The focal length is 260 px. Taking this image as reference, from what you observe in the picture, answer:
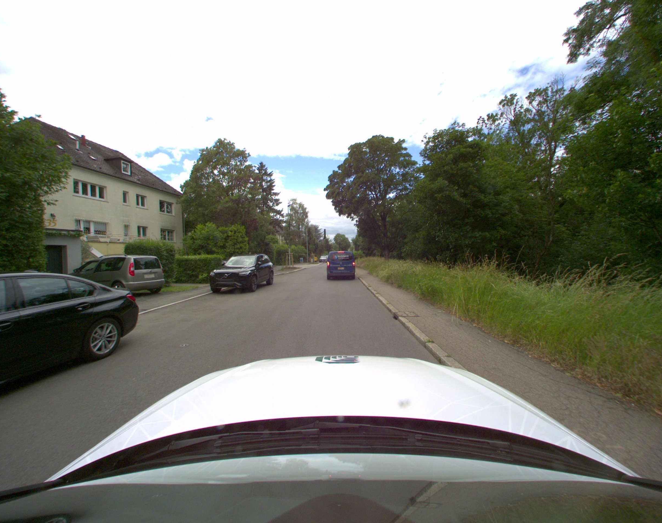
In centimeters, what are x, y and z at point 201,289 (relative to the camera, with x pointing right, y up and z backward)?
(-619, -133, -1271)

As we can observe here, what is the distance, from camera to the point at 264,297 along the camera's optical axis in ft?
33.5

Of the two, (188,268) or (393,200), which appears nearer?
(188,268)

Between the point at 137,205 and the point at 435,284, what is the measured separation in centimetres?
2787

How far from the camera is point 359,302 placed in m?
8.73

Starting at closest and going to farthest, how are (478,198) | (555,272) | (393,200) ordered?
(478,198) < (555,272) < (393,200)

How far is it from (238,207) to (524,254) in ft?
85.0

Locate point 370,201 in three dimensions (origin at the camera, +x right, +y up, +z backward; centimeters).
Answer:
(515, 767, -3396)

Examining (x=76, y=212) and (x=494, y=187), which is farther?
(x=76, y=212)

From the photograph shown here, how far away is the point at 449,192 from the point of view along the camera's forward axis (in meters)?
15.4

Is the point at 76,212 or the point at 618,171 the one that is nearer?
the point at 618,171

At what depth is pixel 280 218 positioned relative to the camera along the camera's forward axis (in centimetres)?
6474

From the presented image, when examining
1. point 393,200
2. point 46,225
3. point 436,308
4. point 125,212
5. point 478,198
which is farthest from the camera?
point 393,200

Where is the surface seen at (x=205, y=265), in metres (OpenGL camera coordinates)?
(-7.47, -0.24, -15.79)

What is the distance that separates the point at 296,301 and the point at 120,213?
22.5 meters

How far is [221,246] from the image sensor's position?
24480mm

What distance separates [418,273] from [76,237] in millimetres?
15399

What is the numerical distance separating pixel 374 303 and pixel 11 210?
11398 mm

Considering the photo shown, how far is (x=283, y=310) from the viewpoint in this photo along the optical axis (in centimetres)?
764

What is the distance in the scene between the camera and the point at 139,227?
25020mm

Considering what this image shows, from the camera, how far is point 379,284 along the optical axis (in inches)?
508

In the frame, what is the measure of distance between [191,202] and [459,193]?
25.9m

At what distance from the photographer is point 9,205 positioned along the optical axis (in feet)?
27.3
